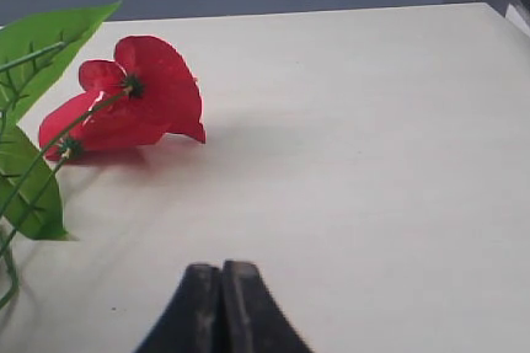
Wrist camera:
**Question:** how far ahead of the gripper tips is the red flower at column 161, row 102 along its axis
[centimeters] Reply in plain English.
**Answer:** Along the tool axis, the red flower at column 161, row 102 sits beyond the tool tip by 30.0cm.

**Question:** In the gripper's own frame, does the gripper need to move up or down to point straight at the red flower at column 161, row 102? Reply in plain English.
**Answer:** For pointing at the red flower at column 161, row 102, the required vertical shift in the gripper's frame is down.

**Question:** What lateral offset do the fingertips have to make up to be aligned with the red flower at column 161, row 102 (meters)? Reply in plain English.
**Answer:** The side-to-side move that centers the gripper on the red flower at column 161, row 102 is 0.039m to the left.

